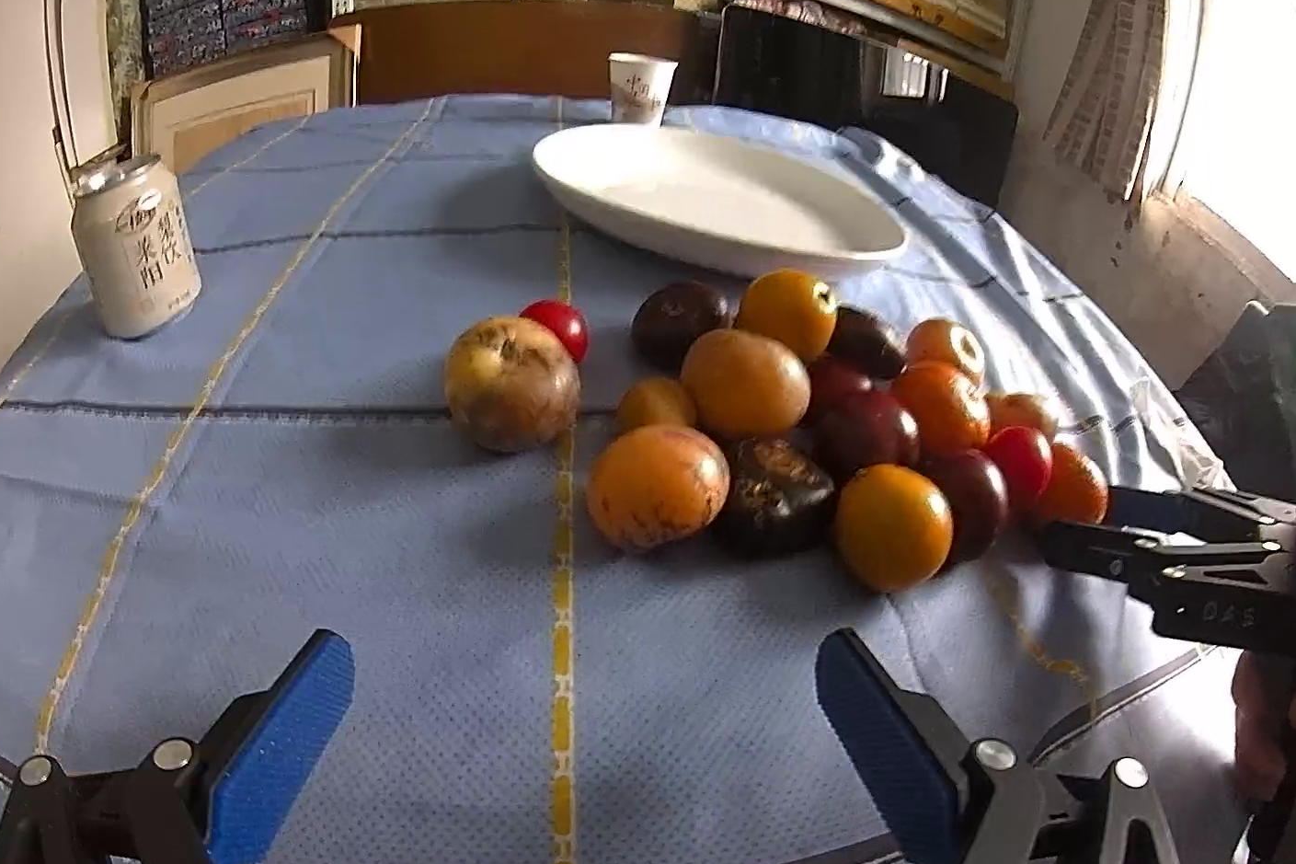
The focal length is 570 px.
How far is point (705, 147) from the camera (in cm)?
41.7
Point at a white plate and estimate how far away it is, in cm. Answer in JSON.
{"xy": [716, 201], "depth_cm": 37.3}
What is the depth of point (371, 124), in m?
0.51
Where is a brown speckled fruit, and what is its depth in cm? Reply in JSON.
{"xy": [660, 484], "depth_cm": 14.8}
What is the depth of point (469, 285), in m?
0.27
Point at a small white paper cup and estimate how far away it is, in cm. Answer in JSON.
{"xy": [639, 77], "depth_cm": 47.6}
